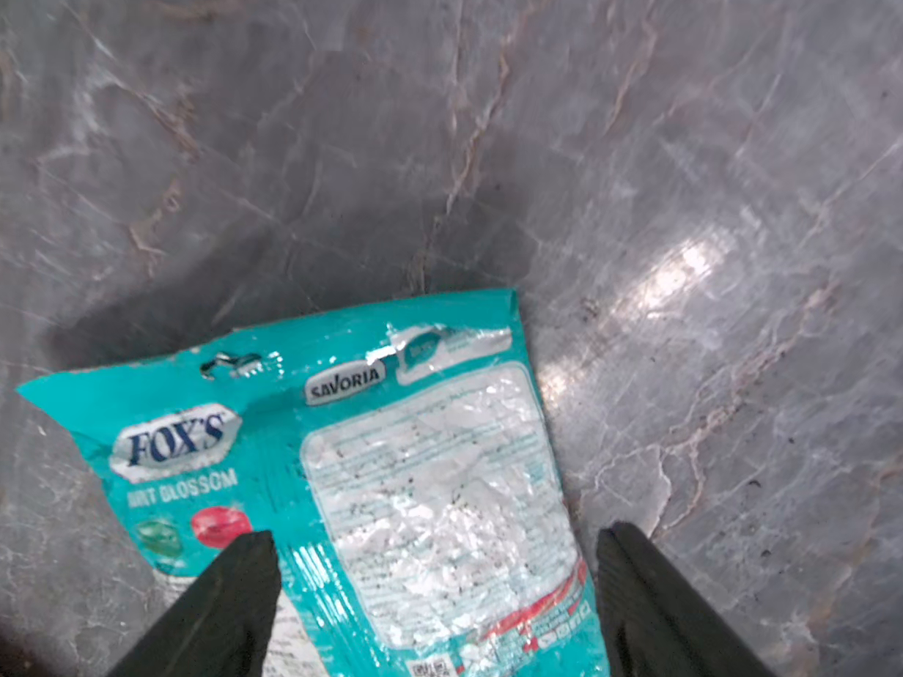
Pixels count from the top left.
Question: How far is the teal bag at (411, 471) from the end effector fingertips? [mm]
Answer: It's 28 mm.

